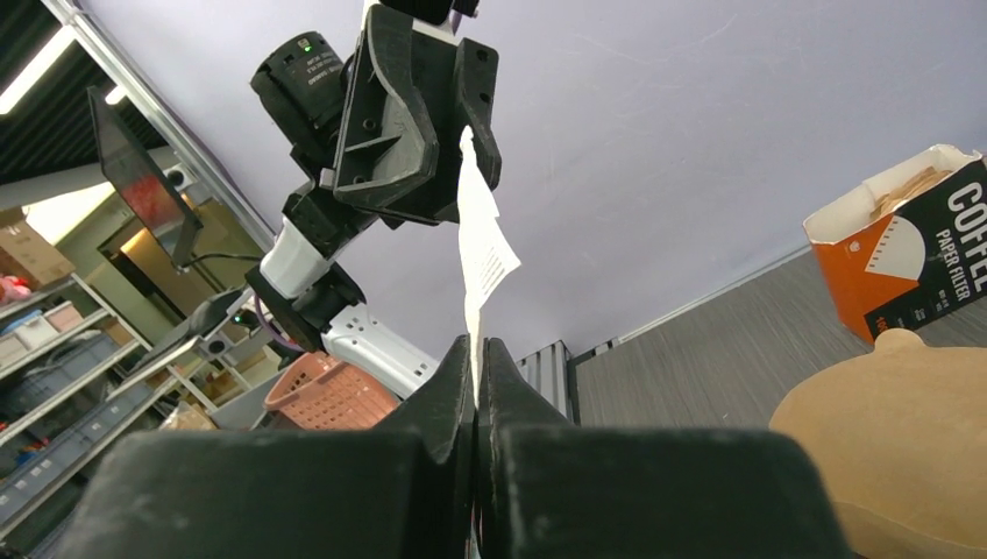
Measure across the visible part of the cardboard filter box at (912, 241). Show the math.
True size ~ 14.2 cm
Endpoints: (880, 174), (947, 312)
Size in the image = sqrt((947 - 880)**2 + (312 - 174)**2) = 153 px
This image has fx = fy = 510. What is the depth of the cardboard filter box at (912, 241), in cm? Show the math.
Distance = focal length * true size / size in the image = 510 * 14.2 / 153 = 47.3 cm
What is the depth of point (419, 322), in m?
0.871
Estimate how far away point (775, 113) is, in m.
0.679
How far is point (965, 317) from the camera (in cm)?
45.3
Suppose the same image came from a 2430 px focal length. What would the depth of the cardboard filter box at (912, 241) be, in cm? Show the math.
Distance = focal length * true size / size in the image = 2430 * 14.2 / 153 = 225.5 cm
